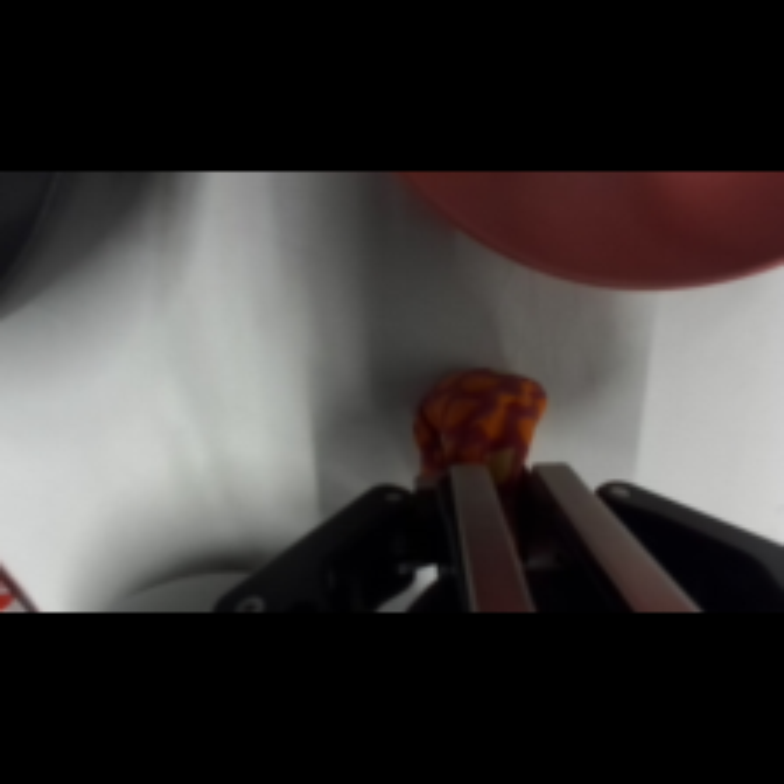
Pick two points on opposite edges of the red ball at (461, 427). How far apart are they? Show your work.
True span ≈ 4.0 cm
Edge pixels: (414, 427), (533, 427)
Apparent span = 533 − 414 = 119 px
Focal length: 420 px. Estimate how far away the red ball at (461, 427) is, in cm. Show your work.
Distance from the camera = focal length × true span ÷ apparent span = 420 × 4.0 ÷ 119 = 14.1 cm
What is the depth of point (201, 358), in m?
0.164
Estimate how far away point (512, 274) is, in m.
0.158
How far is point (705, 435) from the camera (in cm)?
17.6
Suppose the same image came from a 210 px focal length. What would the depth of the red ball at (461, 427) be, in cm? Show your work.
Distance from the camera = focal length × true span ÷ apparent span = 210 × 4.0 ÷ 119 = 7.1 cm
